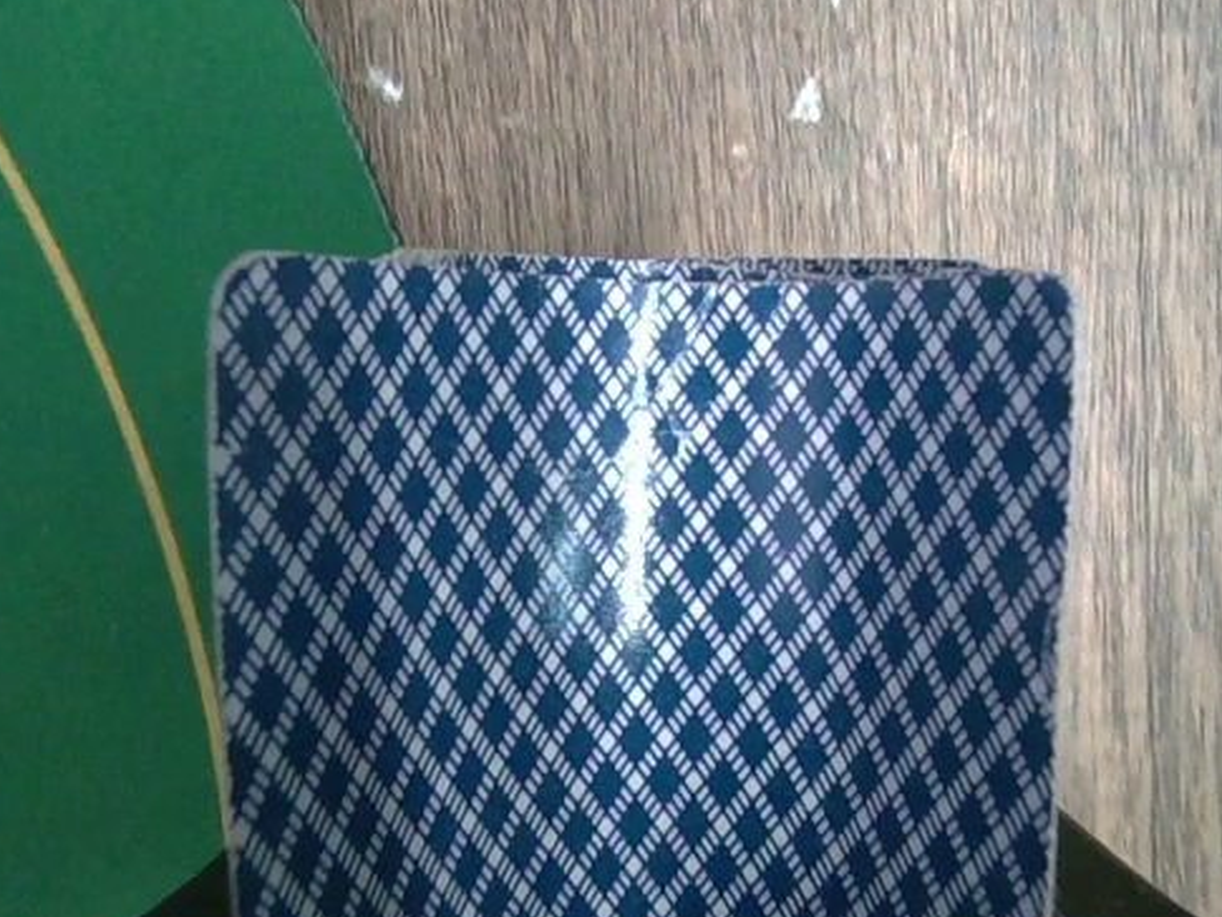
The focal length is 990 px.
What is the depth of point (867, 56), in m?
0.110
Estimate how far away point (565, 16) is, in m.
0.107
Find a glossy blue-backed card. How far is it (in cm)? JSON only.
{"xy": [636, 578], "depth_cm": 6.0}
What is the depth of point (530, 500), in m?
0.060
